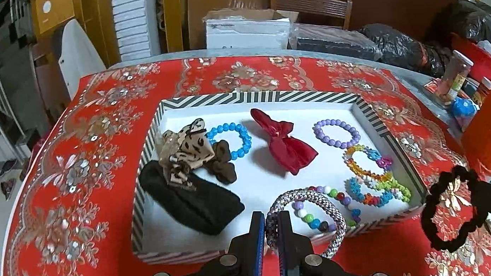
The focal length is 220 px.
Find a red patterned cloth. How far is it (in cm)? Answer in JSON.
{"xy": [89, 189], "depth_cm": 21.2}
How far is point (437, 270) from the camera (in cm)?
18.7
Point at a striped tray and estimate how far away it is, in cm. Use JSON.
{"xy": [156, 231], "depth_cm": 19.4}
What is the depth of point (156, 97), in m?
0.36
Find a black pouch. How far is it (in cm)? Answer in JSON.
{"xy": [205, 208], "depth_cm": 18.5}
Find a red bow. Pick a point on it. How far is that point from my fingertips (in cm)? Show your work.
Where the fingertips would meet: pixel (271, 218), depth ≈ 13.1 cm
Red bow: pixel (293, 154), depth ≈ 25.6 cm
Forward = object depth - fingertip depth = 25.6 - 13.1 = 12.5 cm
Right of the fingertips ≈ 2.6 cm
Down from the fingertips ≈ -4.3 cm
Total distance = √(forward² + right² + down²) = √(12.5² + 2.6² + (-4.3)²) = 13.5 cm
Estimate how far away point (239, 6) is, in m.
0.76
